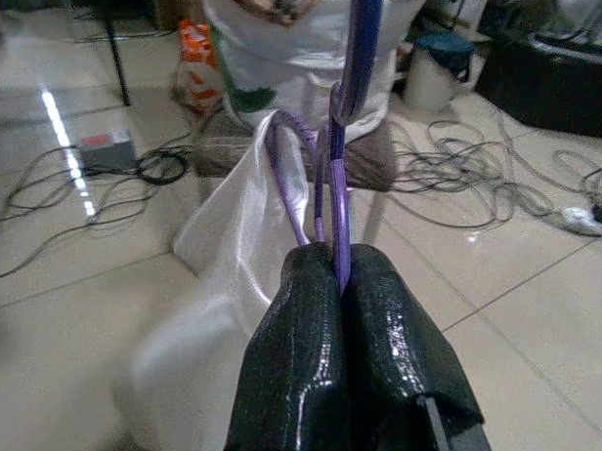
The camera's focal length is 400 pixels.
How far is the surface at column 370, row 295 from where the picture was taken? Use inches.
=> It's roughly 2.7 inches from the lens.
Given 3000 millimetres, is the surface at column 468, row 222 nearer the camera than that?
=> Yes
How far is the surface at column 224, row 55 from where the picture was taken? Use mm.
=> 652 millimetres, roughly.
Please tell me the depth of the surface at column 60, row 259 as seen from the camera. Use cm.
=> Estimated at 95.4 centimetres.
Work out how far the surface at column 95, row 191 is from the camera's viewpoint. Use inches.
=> Its depth is about 44.1 inches.
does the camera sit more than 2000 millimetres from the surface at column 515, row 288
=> No
